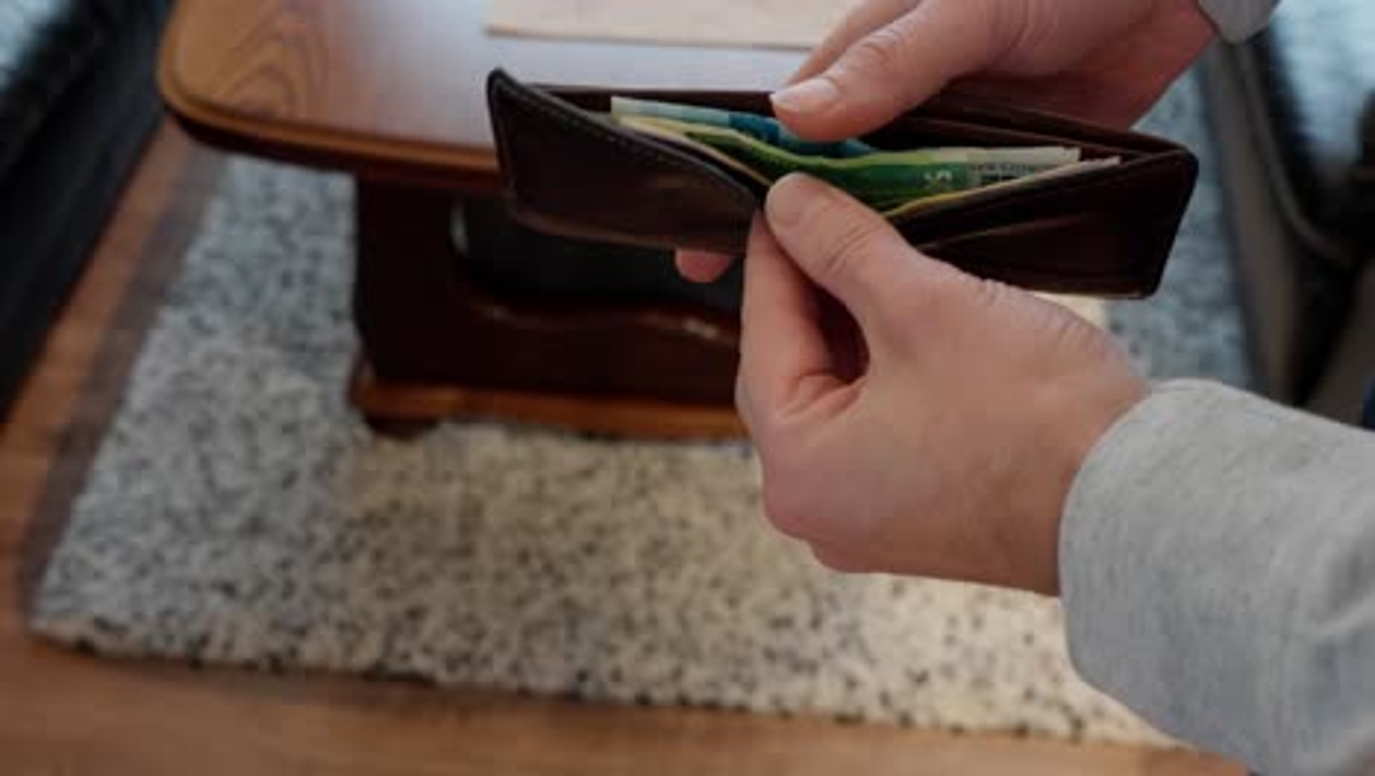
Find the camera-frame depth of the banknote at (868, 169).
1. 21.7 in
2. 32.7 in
1. 21.7 in
